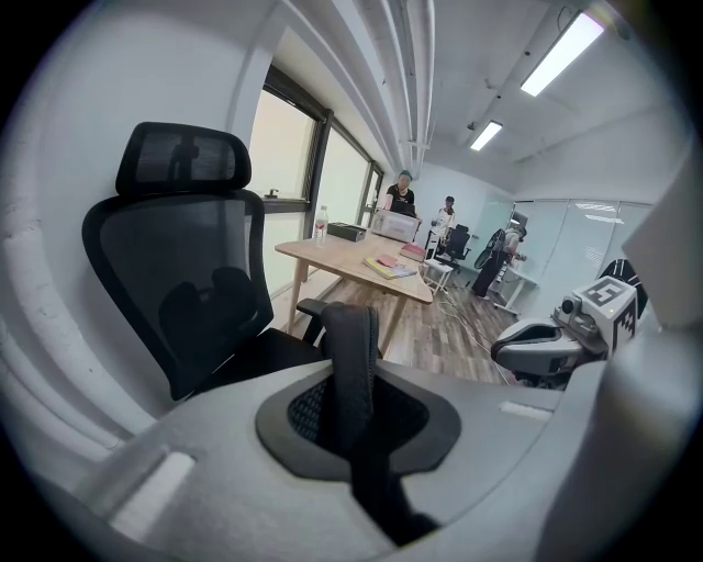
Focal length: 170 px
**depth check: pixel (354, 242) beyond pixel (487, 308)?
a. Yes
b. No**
b

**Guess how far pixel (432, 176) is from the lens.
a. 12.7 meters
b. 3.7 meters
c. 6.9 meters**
b

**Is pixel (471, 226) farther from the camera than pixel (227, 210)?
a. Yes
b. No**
a

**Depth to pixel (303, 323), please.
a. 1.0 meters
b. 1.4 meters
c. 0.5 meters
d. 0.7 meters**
b

